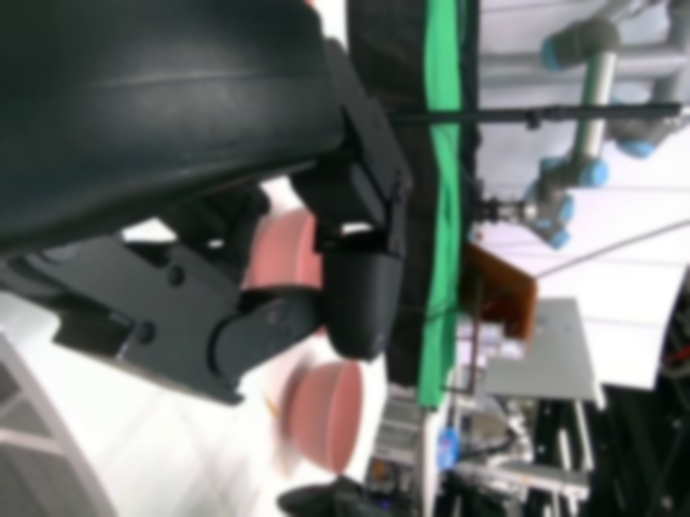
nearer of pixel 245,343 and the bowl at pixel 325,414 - pixel 245,343
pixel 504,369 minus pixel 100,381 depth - 126.4 centimetres
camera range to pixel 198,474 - 31.2 centimetres
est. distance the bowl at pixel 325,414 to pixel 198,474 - 14.1 centimetres
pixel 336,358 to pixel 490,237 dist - 170.9 centimetres
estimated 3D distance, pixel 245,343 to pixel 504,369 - 153.3 centimetres
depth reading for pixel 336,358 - 60.7 centimetres
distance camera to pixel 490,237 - 213.9 centimetres
